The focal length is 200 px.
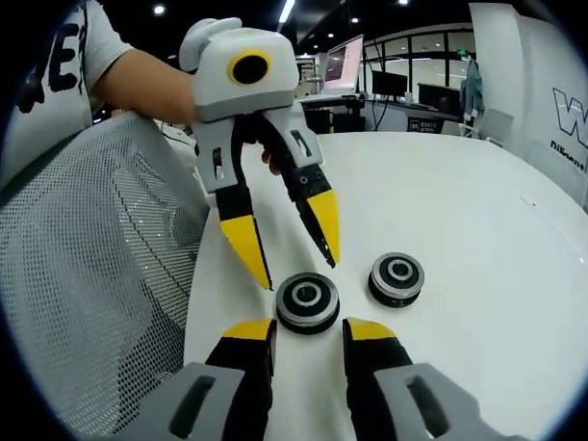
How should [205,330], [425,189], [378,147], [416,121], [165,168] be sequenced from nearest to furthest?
[205,330] → [165,168] → [425,189] → [378,147] → [416,121]

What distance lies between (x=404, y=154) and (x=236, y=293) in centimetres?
43.0

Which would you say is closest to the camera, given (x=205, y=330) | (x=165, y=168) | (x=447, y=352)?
(x=447, y=352)

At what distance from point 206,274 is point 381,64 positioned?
502.1cm

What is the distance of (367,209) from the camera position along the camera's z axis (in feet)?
0.767

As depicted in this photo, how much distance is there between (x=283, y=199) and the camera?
0.271 meters

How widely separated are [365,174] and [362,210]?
108 mm

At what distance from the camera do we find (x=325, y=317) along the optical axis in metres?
0.116

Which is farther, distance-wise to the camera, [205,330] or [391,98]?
[391,98]

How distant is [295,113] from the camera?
14.8cm

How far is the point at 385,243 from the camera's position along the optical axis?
184 millimetres

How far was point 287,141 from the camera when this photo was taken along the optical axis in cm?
14.2

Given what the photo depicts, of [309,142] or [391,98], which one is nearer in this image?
[309,142]

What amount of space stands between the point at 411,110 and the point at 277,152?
6.878ft

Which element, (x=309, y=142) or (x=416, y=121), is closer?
(x=309, y=142)

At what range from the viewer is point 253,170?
373 millimetres

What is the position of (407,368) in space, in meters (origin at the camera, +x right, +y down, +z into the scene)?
(0.037, 0.048, 0.046)

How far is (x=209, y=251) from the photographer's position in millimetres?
202

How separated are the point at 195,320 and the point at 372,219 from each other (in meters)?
0.203

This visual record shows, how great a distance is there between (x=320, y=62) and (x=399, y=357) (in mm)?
5396

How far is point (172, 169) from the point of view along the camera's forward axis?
0.241 meters

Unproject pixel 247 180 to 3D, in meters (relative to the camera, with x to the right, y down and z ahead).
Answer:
(-0.079, -0.068, 0.338)

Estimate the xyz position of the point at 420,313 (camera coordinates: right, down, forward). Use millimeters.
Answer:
(93, 69, 118)
